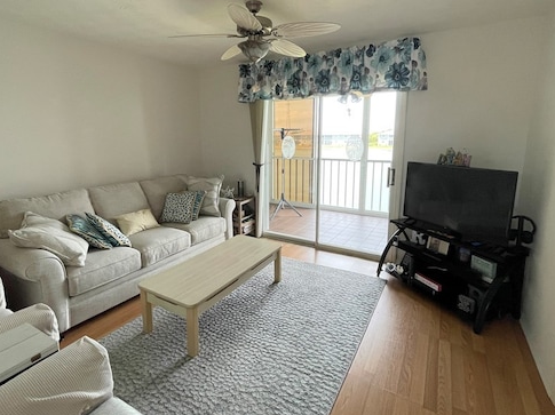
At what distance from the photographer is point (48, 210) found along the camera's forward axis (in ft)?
8.10

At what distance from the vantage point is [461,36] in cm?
258

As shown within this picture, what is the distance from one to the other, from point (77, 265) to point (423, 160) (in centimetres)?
316

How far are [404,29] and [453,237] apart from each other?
1.90 meters

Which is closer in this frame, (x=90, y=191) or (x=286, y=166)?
(x=90, y=191)

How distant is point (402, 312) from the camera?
2.47 m

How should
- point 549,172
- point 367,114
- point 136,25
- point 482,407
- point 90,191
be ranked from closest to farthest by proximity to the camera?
1. point 482,407
2. point 549,172
3. point 136,25
4. point 90,191
5. point 367,114

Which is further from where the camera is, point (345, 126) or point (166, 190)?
point (345, 126)

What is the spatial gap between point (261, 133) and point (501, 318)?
300 centimetres

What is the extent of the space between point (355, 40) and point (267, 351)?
9.61ft

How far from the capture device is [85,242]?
2260mm

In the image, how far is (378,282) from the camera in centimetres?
291

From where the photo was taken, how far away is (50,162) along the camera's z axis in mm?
2715

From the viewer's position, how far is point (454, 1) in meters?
2.04

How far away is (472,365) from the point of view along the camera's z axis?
1949 mm

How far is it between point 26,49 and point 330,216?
4.38 meters

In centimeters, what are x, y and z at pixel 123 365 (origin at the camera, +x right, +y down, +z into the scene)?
(-96, 97, 187)

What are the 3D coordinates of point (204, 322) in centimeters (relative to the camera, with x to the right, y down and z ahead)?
(-56, 86, 227)

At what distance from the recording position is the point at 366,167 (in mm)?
4873

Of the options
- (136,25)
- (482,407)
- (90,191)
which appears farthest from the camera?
(90,191)

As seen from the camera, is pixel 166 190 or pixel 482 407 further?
pixel 166 190

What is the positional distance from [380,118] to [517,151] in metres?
2.12

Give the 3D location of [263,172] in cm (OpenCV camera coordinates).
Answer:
(-20, -51, 396)
